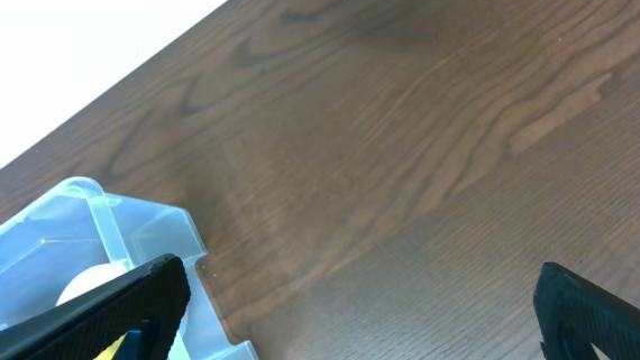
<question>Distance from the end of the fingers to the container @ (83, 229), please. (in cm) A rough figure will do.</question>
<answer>38</answer>
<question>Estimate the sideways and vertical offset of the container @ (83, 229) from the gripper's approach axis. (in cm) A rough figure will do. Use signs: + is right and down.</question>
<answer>[-27, 15]</answer>
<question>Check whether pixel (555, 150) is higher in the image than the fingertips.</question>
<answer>yes</answer>
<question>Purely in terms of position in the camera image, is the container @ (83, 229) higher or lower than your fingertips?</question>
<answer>higher</answer>
